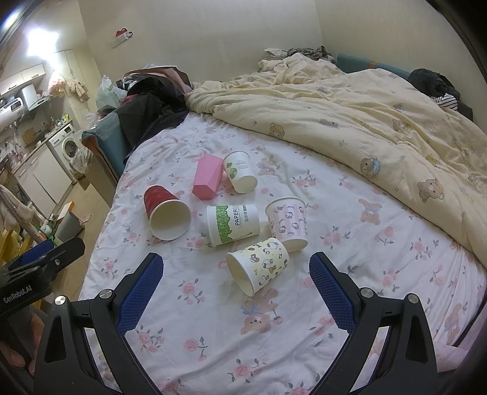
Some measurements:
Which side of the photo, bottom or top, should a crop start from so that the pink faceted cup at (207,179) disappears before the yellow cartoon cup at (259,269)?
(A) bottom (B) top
B
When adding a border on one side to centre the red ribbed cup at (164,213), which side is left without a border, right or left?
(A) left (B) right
B
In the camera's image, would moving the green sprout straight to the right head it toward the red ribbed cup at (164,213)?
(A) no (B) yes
A
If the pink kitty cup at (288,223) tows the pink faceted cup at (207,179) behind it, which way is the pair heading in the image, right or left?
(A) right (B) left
A
